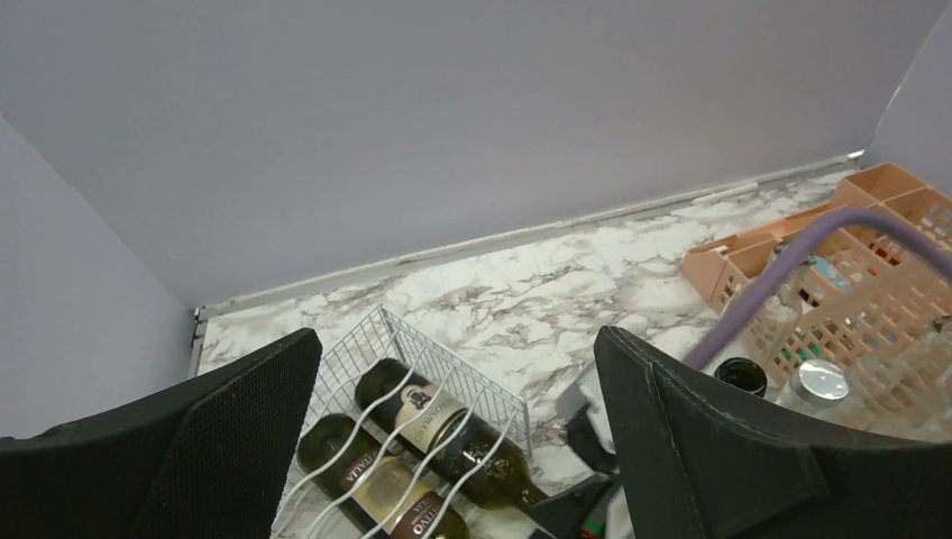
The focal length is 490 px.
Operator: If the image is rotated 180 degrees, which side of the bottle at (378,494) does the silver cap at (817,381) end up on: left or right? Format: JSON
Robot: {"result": "left"}
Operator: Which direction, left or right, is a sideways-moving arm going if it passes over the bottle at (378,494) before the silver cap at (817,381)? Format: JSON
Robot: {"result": "right"}
